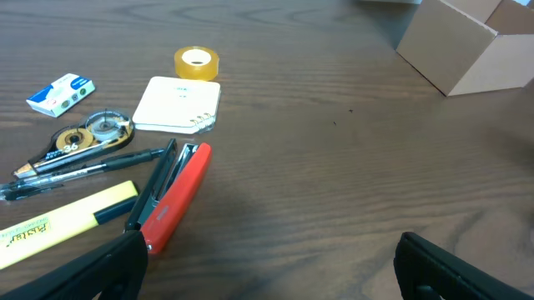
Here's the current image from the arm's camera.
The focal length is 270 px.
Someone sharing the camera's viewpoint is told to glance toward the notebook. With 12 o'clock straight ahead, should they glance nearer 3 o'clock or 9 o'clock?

9 o'clock

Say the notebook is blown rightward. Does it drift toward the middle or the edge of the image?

The middle

